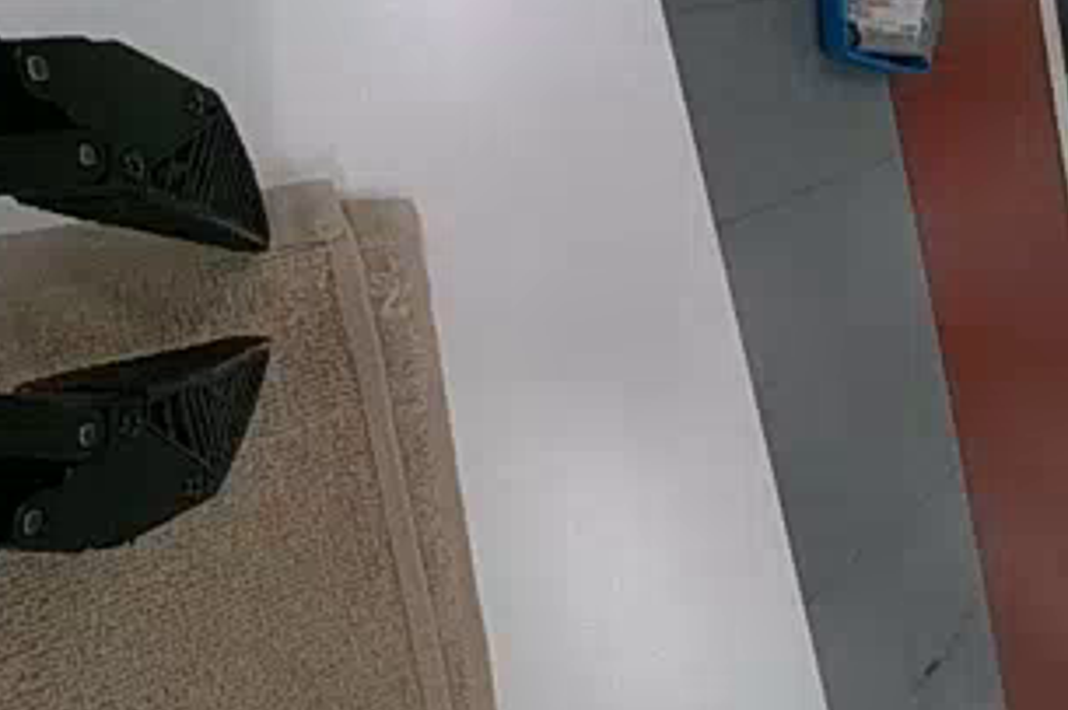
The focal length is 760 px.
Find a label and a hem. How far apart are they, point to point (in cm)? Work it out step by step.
Label: at (894, 5), depth ≈ 159.3 cm
Hem: at (386, 456), depth ≈ 23.9 cm
Difference in the image plane ≈ 105.8 cm
Depth difference = 159.3 - 23.9 = 135.4 cm
Distance = √(difference in the image plane² + depth difference²) = √(105.8² + 135.4²) = 171.8 cm
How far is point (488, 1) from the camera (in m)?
0.27
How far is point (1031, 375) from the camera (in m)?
2.19
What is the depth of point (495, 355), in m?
0.27
